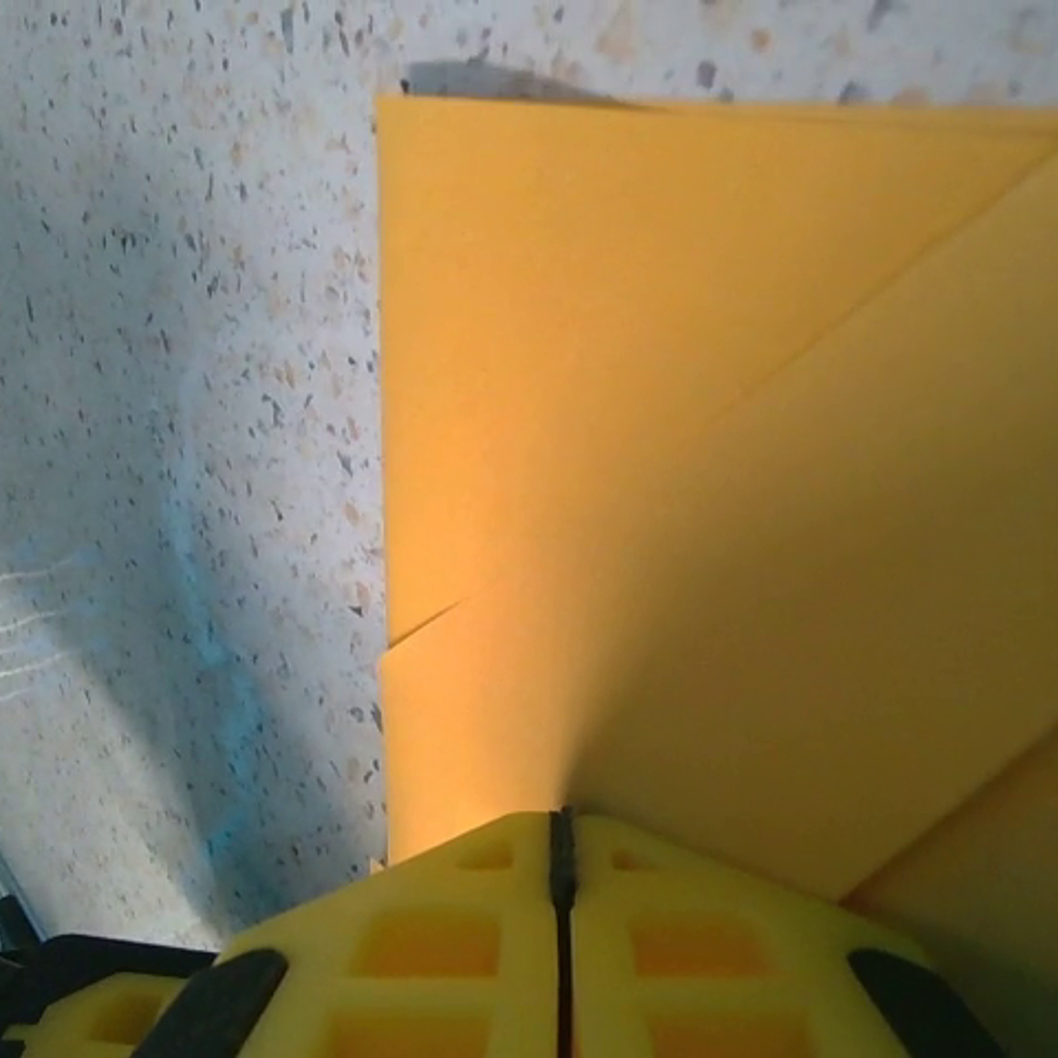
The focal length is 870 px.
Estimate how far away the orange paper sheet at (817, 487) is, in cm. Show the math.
Physical size ~ 5.8 cm
Opposite edges: (816, 119), (819, 891)
Size in pixels = sqrt((819 - 816)**2 + (891 - 119)**2) = 772 px
Depth = focal length * physical size / size in pixels = 870 * 5.8 / 772 = 6.5 cm
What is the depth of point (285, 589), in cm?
13.1
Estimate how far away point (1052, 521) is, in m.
0.052
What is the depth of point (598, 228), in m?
0.070
